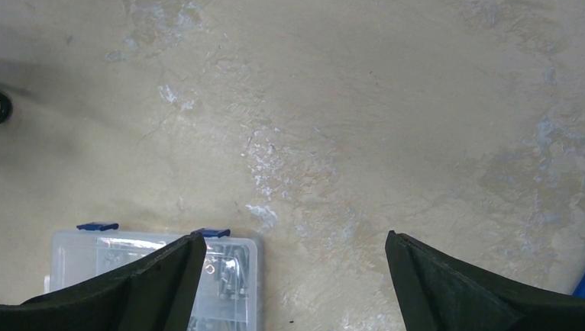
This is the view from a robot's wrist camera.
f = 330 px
What's the range from the camera to pixel [62, 153]?
Pixel [62, 153] sits about 36.9 cm away.

What's the camera depth reading for pixel [551, 228]?
The depth is 26.3 cm.

Can you tell how far pixel [541, 119] is from the camera?
I'd say 26.7 cm.

How far does pixel [62, 153] sit from pixel [541, 119]?
Best guess: 47.2 cm.

